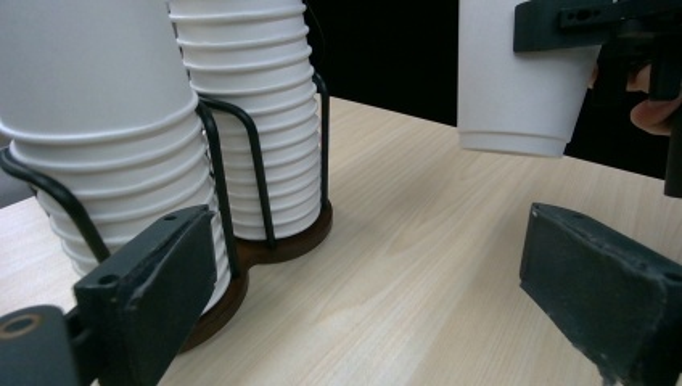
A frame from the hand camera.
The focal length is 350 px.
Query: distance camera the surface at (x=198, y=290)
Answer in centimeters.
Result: 8.4
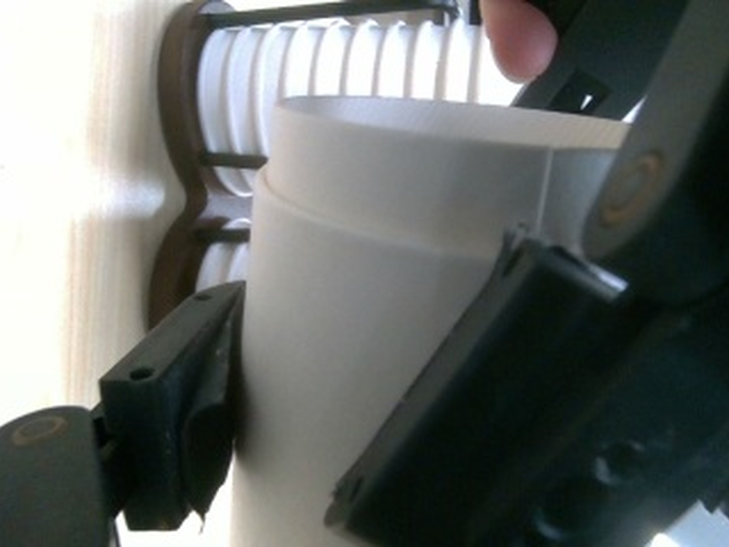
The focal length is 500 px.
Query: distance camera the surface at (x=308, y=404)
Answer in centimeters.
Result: 6.3
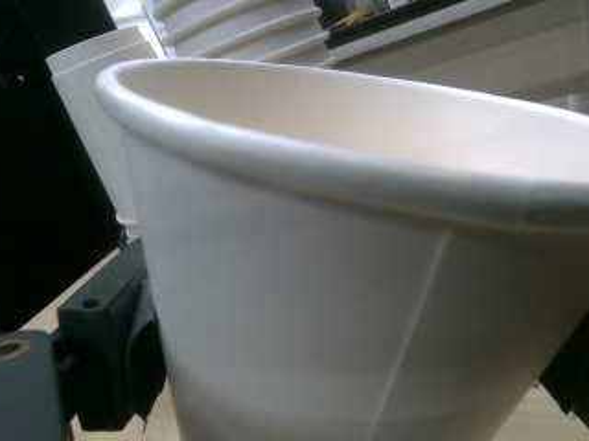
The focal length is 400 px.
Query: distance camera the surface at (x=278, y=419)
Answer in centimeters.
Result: 6.3
